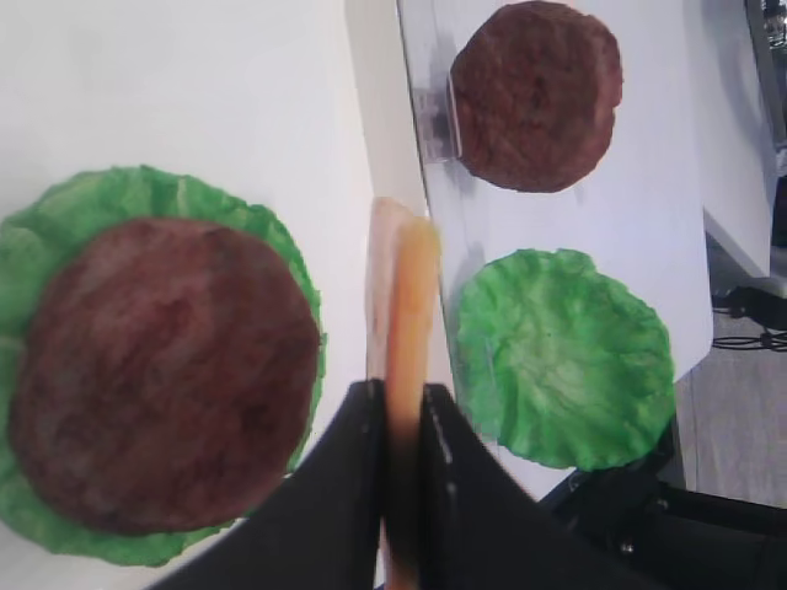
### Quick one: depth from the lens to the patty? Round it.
17 cm

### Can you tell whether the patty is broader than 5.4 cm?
Yep

